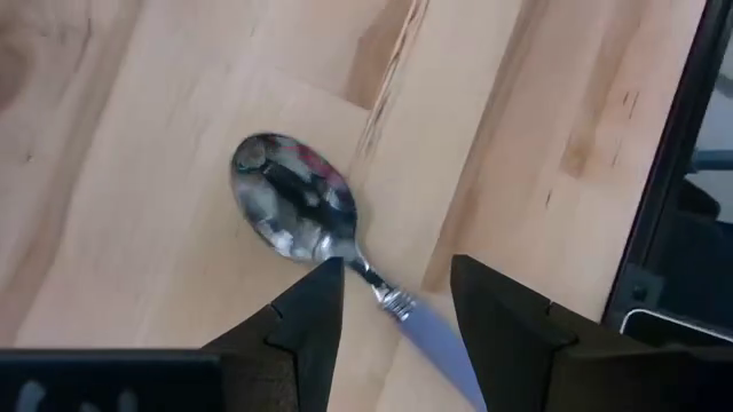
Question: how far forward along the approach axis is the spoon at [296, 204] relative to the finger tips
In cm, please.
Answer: 1.2

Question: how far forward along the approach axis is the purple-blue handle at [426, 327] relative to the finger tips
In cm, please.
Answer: 1.5

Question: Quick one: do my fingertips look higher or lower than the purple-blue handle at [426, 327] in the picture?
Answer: Higher

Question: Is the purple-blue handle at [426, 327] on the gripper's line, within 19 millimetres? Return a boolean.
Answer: False

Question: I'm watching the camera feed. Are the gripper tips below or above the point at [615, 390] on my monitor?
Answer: Above

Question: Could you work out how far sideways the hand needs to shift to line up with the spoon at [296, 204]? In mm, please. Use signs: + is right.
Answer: -33

